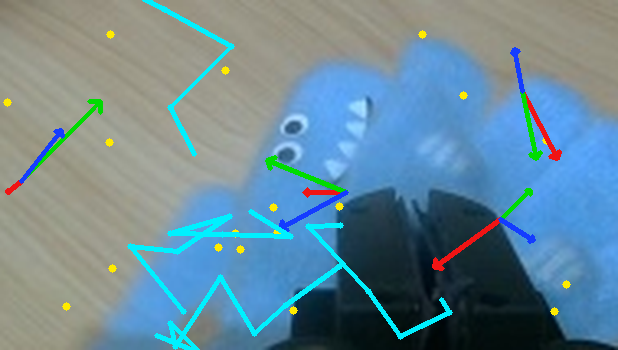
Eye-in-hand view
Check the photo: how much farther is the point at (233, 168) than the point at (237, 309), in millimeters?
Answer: 42
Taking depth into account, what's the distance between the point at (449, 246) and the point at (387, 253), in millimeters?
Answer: 8
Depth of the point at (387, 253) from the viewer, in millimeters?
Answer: 91
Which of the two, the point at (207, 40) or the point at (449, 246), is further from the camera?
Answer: point at (207, 40)
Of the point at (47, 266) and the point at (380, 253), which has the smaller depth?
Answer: point at (380, 253)
